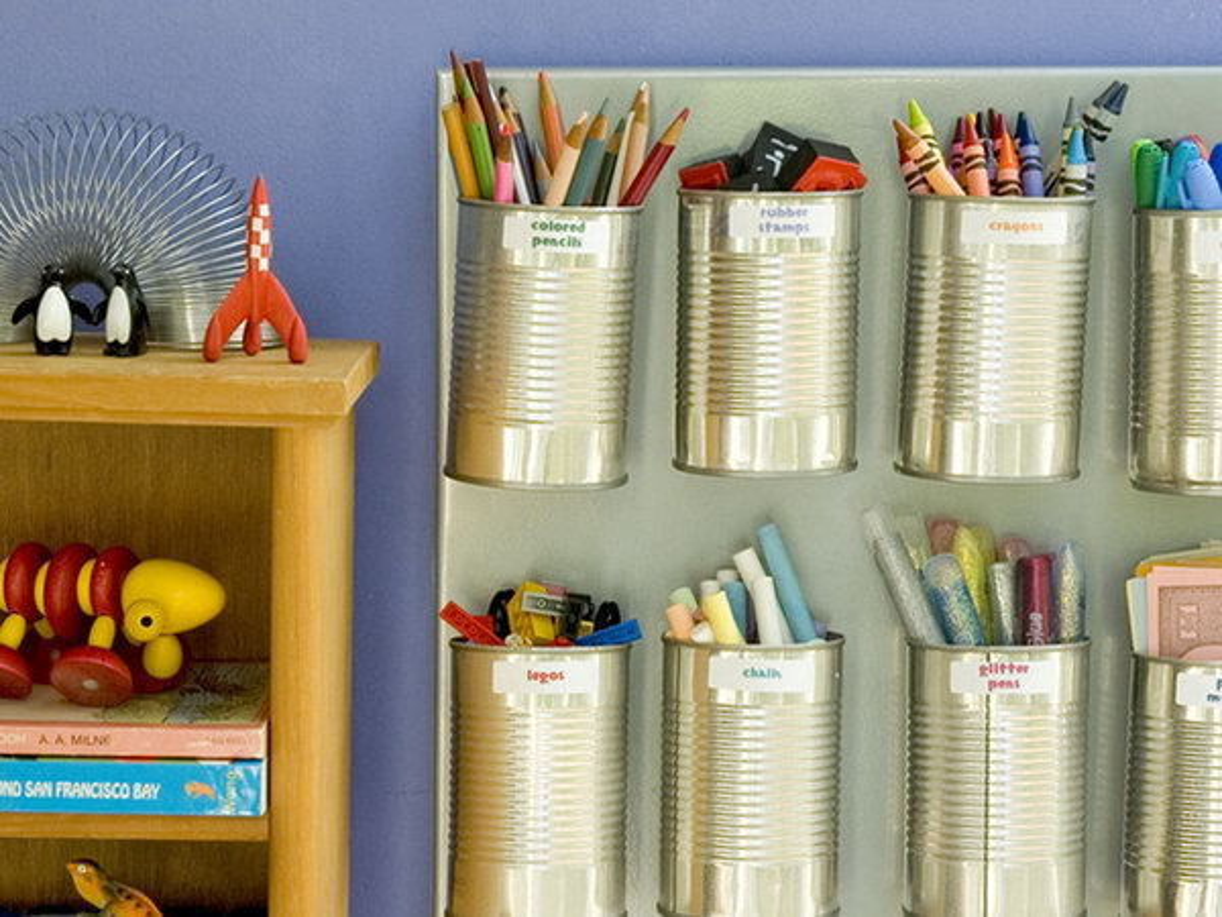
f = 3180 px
Judging by eye, the colored pencil @ <654, 162> is 4.2 ft from the camera.
Measured point to point, the silver tin can @ <766, 333> and the red and white rocket toy @ <257, 294> are 0.7 ft apart.
The depth of the penguin figurine @ <125, 314> is 4.1 ft.
